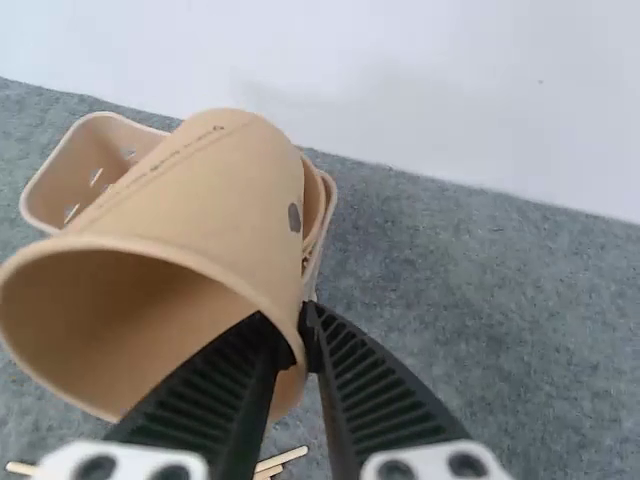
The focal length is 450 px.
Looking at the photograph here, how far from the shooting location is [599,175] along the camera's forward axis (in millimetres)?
389

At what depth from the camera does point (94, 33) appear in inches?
15.68

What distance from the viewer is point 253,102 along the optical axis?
418 mm

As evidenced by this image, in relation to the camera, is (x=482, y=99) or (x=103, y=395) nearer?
(x=103, y=395)

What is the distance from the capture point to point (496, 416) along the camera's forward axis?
1.107 feet

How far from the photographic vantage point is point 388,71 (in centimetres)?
35.4

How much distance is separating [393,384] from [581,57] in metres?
0.307

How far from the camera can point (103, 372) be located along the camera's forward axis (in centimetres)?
14.9

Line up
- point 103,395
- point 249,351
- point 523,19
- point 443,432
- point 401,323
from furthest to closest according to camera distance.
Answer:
point 401,323
point 523,19
point 103,395
point 249,351
point 443,432

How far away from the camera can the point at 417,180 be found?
43.8cm

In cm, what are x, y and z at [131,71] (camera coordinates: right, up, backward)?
(-17.1, 15.3, -42.4)

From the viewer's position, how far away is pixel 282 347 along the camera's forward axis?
0.122 m

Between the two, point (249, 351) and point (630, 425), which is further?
point (630, 425)

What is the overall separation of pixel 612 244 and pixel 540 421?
180 millimetres

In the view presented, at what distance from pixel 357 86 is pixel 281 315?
0.984 feet

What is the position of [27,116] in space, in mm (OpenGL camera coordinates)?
(-294, 122, -466)

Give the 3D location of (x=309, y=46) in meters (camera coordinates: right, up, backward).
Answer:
(-0.005, 0.147, -0.354)

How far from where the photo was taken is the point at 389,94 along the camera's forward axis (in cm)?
37.2

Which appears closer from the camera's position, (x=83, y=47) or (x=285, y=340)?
(x=285, y=340)

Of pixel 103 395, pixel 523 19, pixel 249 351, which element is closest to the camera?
pixel 249 351

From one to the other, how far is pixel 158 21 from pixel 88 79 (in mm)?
123

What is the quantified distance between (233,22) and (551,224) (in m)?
0.326

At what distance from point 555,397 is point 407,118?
24.8cm
